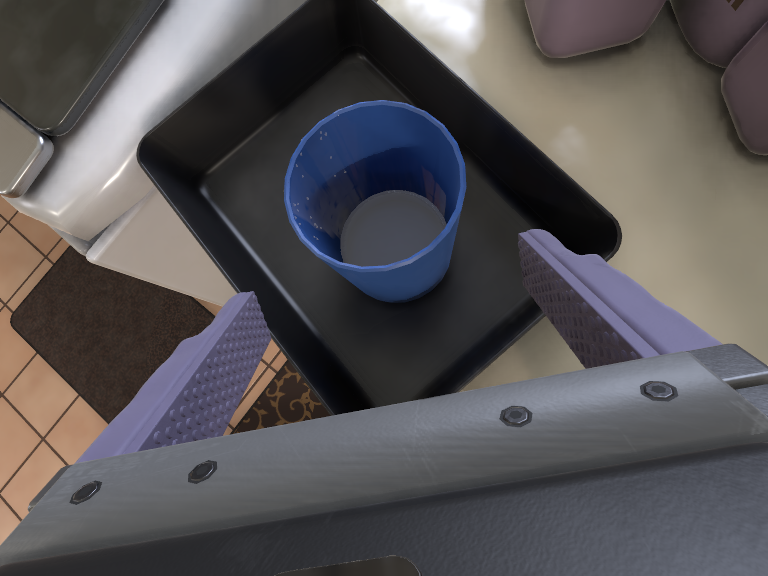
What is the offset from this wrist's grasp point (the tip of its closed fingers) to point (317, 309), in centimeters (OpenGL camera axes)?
(-5.7, -1.8, -17.8)

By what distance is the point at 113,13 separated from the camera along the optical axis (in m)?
0.371

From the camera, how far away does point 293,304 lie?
36.6 centimetres

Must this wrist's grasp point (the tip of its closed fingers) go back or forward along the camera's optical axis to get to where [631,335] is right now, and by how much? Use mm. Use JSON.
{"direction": "back", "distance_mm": 89}

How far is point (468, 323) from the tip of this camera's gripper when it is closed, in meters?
0.174

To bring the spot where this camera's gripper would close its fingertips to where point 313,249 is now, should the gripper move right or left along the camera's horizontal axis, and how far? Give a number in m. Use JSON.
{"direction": "left", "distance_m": 0.039}

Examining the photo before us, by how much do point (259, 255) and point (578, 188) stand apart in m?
0.255

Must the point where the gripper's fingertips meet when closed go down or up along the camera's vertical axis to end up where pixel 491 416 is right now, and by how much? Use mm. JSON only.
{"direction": "down", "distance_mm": 19}

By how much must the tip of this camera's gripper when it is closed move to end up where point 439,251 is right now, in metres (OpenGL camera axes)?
(0.029, 0.021, -0.060)

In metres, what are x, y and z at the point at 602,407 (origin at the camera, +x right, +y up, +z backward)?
(0.032, -0.017, -0.064)

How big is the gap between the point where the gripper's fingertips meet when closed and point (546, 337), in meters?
0.199

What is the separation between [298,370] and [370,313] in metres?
0.089

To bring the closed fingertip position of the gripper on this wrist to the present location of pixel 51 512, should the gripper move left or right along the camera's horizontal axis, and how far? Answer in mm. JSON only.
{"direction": "left", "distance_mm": 55}

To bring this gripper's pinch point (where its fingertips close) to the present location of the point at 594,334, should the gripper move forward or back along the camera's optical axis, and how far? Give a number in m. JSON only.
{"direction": "back", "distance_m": 0.072}

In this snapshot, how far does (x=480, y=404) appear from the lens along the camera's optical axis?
0.070 metres

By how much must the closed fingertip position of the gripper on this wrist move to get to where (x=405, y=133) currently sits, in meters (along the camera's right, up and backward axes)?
(0.011, 0.094, -0.083)

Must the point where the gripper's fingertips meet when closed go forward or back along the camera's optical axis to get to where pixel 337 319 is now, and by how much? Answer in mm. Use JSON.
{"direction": "forward", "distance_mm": 174}

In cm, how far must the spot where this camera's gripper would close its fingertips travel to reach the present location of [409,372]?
17.2

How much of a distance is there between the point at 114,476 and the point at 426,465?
54mm

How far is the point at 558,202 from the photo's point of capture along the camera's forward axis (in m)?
0.313
